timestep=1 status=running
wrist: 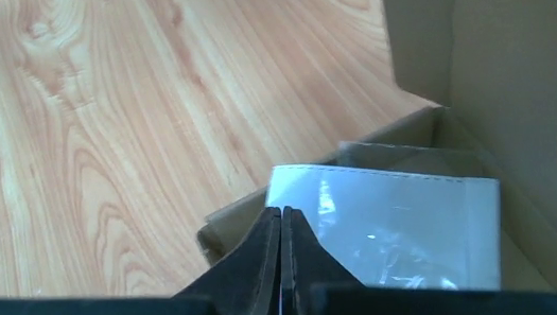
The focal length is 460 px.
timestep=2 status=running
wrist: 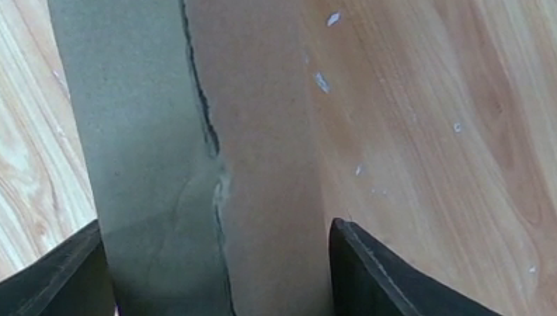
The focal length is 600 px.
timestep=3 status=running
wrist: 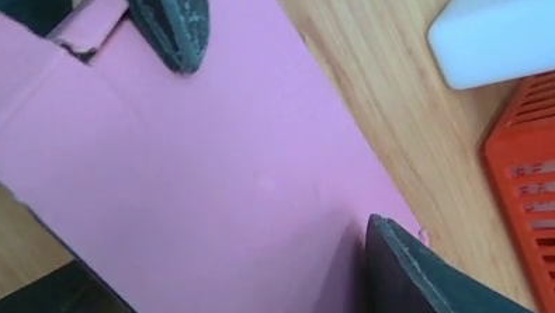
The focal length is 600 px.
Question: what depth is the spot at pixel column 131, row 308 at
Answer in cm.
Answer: 8.9 cm

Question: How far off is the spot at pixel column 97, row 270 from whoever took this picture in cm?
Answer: 8.4 cm

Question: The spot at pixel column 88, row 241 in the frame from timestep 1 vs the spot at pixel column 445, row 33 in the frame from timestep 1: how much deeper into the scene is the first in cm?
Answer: 7.1 cm

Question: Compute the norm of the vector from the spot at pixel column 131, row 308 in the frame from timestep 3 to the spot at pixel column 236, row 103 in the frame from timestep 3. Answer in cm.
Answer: 4.6 cm

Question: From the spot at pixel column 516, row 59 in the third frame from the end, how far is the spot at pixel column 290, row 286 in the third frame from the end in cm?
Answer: 11.9 cm

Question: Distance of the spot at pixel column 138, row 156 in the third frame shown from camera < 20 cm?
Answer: Yes

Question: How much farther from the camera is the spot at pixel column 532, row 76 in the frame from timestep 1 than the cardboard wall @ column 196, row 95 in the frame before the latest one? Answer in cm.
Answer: 6.5 cm

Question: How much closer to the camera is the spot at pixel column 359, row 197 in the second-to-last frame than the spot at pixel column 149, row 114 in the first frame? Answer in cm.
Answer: 3.9 cm

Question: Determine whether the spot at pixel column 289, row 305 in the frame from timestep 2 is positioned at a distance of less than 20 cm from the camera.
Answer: Yes

